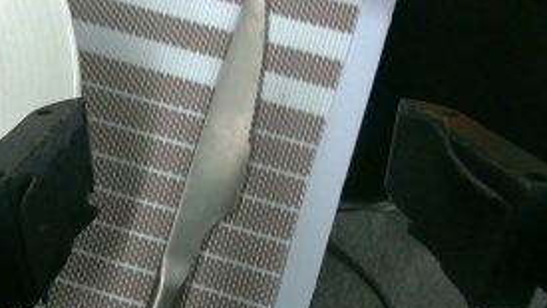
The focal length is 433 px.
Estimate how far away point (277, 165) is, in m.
0.168
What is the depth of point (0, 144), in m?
0.084
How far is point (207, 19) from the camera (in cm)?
16.9
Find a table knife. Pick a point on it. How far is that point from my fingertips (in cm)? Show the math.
Where the fingertips would meet: at (249, 150), depth ≈ 11.2 cm
Table knife: at (218, 152), depth ≈ 16.7 cm
Ahead = object depth - fingertip depth = 16.7 - 11.2 = 5.5 cm
Right of the fingertips ≈ -0.7 cm
Down from the fingertips ≈ 0.1 cm
Total distance = √(ahead² + right² + down²) = √(5.5² + (-0.7)² + 0.1²) = 5.5 cm
